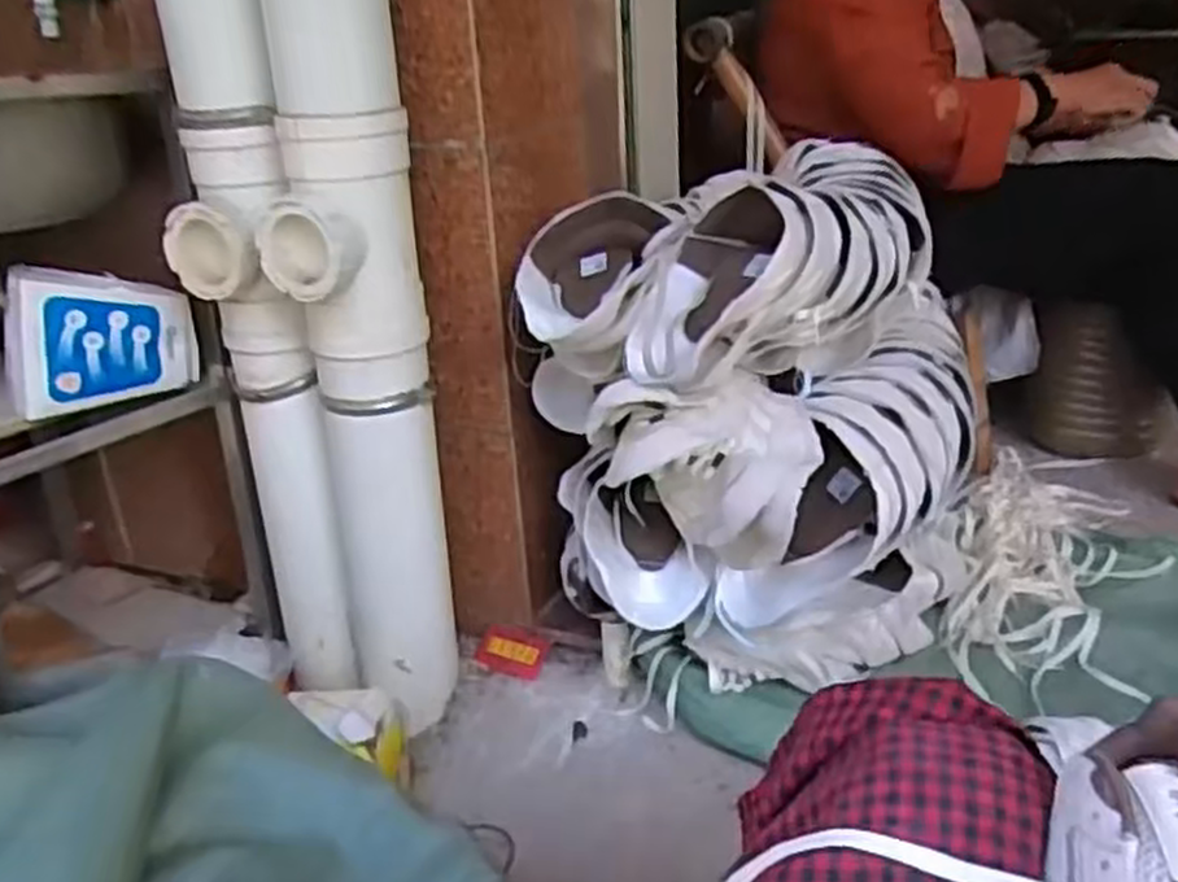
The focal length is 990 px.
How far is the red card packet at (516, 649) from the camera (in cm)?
115.8
